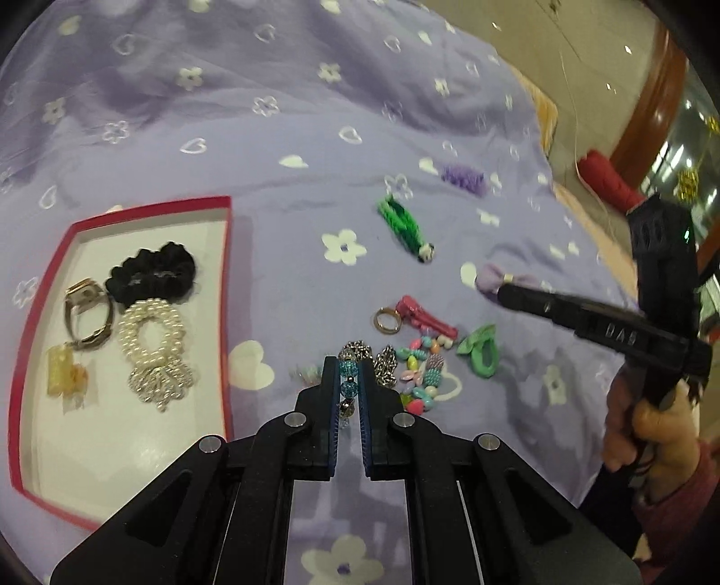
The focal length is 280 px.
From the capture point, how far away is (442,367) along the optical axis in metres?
0.20

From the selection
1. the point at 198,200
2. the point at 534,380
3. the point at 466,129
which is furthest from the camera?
the point at 466,129

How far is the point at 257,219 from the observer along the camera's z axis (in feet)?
0.87

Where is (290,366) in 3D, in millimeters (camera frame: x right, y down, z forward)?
(-40, 49, 186)

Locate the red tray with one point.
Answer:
(227,270)

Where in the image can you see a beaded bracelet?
(349, 369)

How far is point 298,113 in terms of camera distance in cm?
38.1

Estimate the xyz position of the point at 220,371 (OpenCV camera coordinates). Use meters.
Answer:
(-0.076, 0.045, 0.150)

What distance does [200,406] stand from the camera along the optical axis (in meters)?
0.16

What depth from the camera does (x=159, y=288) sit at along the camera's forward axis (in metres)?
0.18

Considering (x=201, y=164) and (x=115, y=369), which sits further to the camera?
(x=201, y=164)

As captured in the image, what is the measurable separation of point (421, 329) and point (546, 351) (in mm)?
150

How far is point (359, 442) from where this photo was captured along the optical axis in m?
0.16

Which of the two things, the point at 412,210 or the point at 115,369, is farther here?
the point at 412,210

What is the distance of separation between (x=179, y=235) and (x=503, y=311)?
344mm

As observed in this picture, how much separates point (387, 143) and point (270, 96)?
0.709 ft

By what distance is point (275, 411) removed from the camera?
0.16 metres

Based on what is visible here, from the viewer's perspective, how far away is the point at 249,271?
0.750 ft

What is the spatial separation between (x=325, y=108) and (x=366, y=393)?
0.47 meters
